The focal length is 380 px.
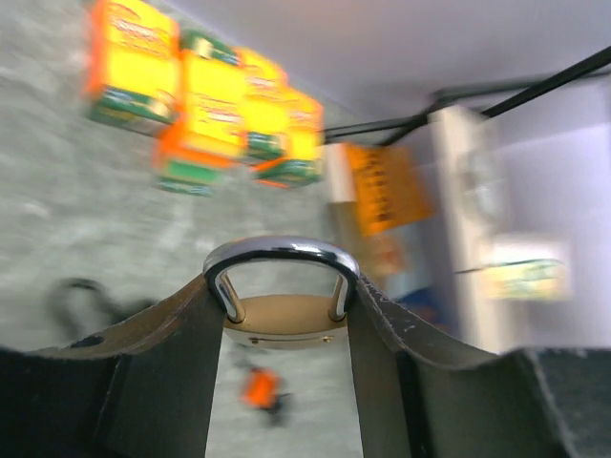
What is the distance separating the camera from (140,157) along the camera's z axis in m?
0.401

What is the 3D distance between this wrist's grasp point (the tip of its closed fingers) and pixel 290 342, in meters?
0.029

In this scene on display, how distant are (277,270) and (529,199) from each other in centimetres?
58.9

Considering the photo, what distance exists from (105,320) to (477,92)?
543mm

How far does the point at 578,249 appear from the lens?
72.9cm

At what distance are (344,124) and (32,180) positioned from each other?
53.9 centimetres

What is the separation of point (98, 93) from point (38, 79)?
0.054 m

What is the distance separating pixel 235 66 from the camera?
1.416 ft

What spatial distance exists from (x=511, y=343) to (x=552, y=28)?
48.7 centimetres

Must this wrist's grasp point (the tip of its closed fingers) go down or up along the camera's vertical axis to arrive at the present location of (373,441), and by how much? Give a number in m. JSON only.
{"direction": "down", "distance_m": 0.031}

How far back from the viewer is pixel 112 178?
37.6 cm

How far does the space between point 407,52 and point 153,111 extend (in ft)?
1.266

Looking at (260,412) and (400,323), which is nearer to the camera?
(400,323)

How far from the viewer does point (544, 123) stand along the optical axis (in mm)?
766

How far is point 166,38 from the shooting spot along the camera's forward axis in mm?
386

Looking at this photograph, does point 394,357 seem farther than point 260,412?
No

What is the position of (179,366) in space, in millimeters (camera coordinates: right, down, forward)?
(-28, 31, 84)

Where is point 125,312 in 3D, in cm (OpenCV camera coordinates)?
(-17.8, 8.1, 37.0)

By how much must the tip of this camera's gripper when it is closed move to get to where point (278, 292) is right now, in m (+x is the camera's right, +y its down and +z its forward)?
(-0.031, 0.070, 0.388)

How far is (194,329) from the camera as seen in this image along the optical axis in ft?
0.309

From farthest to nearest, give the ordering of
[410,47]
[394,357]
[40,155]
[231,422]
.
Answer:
[410,47]
[231,422]
[40,155]
[394,357]

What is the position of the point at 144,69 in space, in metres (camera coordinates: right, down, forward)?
(-0.156, -0.159, 0.363)

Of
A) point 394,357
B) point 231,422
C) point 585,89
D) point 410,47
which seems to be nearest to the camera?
point 394,357

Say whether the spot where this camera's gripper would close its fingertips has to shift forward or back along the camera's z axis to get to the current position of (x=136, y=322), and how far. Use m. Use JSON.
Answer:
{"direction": "back", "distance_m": 0.061}

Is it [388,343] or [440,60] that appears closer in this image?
[388,343]

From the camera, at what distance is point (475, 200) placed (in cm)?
50.5

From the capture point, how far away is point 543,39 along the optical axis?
20.60 inches
